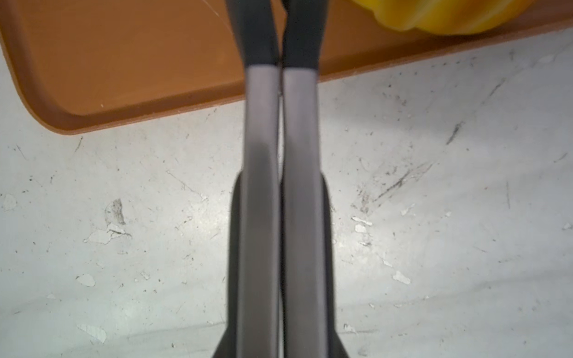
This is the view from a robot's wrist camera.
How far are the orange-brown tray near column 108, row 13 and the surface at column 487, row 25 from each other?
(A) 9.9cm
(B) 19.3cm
B
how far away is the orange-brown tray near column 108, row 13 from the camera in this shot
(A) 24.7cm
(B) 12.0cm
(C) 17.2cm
C
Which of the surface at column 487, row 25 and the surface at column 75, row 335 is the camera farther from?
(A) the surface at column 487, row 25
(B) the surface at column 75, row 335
B
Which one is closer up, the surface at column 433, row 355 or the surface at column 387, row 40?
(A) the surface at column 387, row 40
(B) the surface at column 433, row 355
A
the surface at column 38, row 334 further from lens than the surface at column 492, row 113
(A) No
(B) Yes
B
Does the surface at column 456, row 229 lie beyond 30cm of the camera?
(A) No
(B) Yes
A
